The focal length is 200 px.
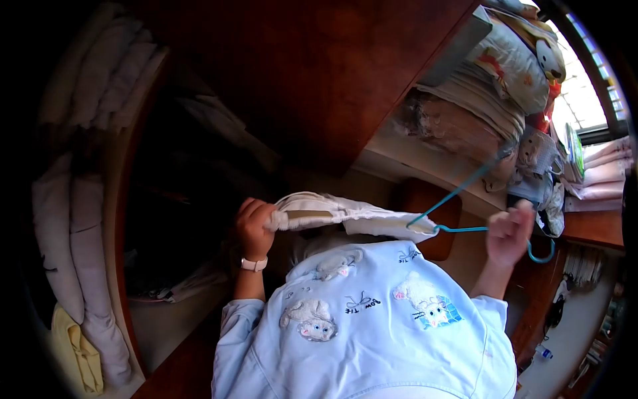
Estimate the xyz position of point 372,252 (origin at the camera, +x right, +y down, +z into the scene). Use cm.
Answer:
(7.7, 7.0, 34.7)

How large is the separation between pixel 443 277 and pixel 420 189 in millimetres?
923

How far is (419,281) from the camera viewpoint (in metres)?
0.26

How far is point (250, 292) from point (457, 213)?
3.851 ft

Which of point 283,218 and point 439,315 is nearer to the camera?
point 439,315

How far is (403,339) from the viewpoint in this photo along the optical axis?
0.599 feet

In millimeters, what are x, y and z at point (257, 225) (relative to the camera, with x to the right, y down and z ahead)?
(-111, 20, 302)

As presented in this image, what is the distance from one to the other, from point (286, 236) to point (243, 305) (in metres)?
0.32

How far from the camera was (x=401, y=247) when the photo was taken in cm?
36.4

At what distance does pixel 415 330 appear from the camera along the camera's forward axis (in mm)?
189

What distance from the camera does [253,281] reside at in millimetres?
336

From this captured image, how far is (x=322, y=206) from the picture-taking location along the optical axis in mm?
398

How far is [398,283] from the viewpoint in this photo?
252mm

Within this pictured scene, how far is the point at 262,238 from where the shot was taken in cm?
31.4

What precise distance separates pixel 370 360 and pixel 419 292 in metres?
0.11

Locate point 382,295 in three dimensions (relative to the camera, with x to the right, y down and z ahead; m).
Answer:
(0.069, 0.107, 0.242)

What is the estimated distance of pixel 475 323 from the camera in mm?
181

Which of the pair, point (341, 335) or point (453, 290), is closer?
point (341, 335)

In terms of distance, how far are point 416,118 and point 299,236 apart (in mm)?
529

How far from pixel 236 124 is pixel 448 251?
1255 millimetres

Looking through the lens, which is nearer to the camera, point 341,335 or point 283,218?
point 341,335
